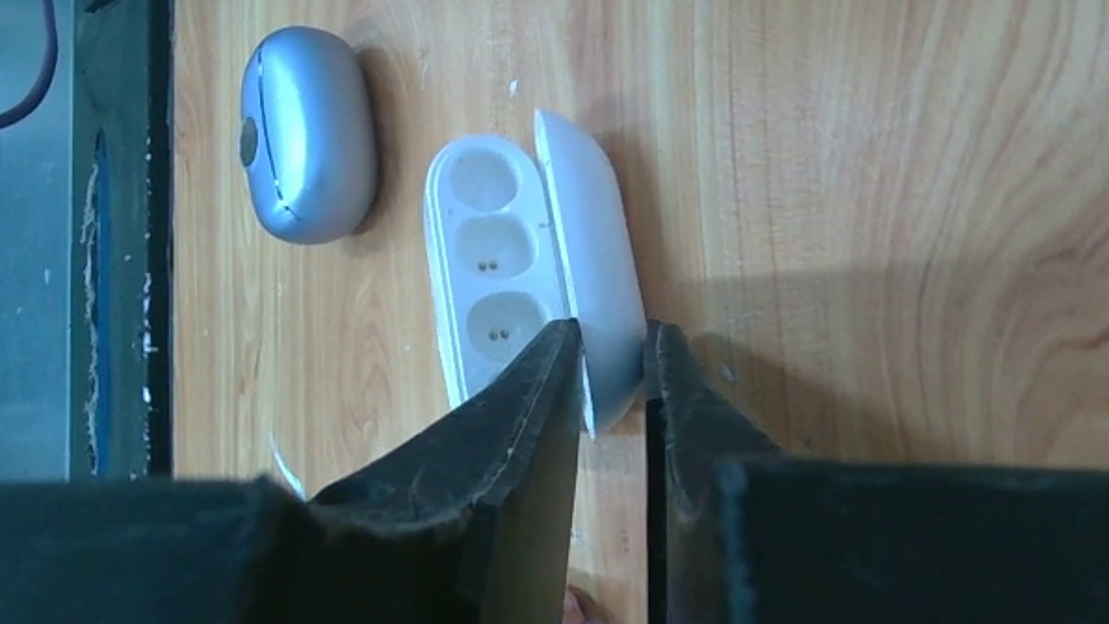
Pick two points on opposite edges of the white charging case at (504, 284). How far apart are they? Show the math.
Physical span ≈ 3.7 cm
Endpoints: (433, 298), (632, 260)
Span in the image = sqrt((632 - 433)^2 + (298 - 260)^2) = 203 px
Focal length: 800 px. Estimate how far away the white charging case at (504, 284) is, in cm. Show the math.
Depth = focal length * physical span / span in the image = 800 * 3.7 / 203 = 14.6 cm
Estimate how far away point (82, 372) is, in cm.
43.0
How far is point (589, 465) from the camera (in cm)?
16.9
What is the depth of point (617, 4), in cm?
16.9
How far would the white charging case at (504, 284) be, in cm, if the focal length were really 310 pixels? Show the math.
Depth = focal length * physical span / span in the image = 310 * 3.7 / 203 = 5.7 cm
